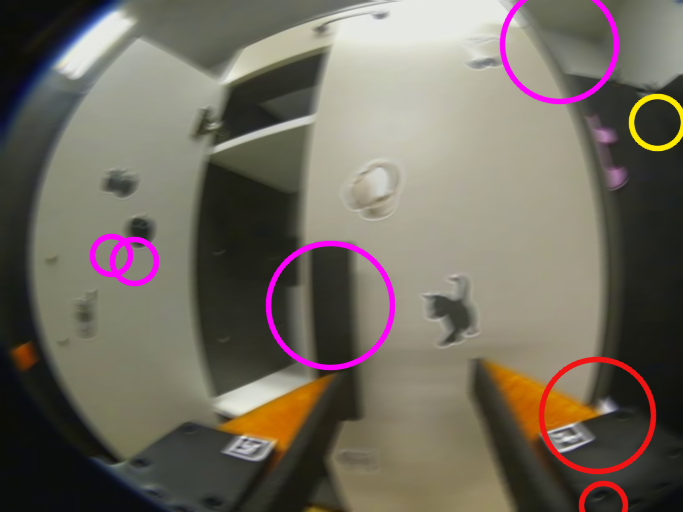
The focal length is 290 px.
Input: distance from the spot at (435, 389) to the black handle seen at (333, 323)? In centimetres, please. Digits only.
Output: 11.2
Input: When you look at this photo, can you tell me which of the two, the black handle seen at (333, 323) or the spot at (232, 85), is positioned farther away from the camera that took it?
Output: spot at (232, 85)
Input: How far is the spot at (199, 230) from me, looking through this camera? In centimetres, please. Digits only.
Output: 41.3
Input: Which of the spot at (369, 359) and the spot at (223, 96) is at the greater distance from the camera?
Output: spot at (223, 96)
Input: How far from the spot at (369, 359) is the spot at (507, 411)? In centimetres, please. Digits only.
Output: 16.3
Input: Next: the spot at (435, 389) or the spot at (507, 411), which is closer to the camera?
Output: spot at (507, 411)
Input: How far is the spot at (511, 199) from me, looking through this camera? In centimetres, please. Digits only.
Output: 19.2
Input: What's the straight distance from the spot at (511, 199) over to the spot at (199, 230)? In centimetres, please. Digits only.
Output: 42.9
